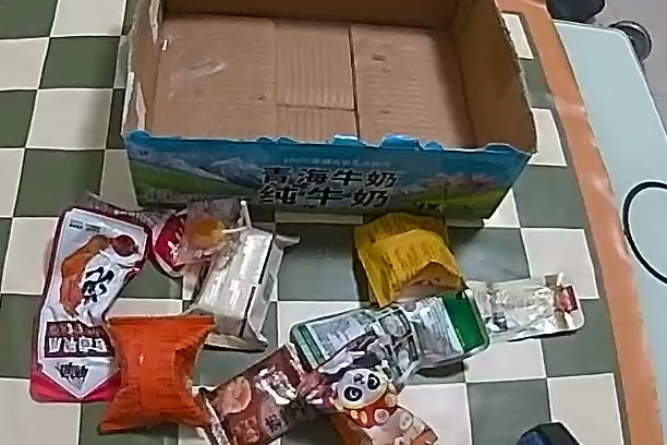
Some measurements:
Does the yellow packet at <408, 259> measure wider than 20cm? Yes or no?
no
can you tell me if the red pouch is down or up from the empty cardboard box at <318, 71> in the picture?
down
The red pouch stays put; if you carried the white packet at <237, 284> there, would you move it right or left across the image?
left
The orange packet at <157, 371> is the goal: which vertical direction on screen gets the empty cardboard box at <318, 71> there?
down
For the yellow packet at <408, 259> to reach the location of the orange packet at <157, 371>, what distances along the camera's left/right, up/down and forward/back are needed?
left: 20.1cm; down: 8.1cm; back: 5.8cm
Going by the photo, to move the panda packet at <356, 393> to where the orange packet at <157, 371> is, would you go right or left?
left
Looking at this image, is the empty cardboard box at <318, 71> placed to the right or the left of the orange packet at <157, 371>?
right
